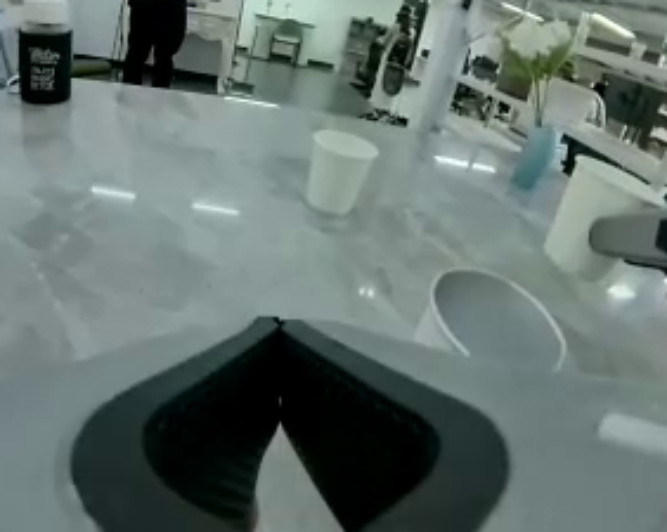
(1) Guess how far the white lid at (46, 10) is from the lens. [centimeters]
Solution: Approximately 31.1 cm
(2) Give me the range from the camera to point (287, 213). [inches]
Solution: Approximately 14.5 in
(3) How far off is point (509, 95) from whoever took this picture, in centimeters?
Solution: Approximately 213.2 cm
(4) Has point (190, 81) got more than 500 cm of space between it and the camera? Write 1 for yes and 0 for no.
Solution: 0
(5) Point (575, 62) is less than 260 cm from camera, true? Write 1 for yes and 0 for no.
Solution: 1
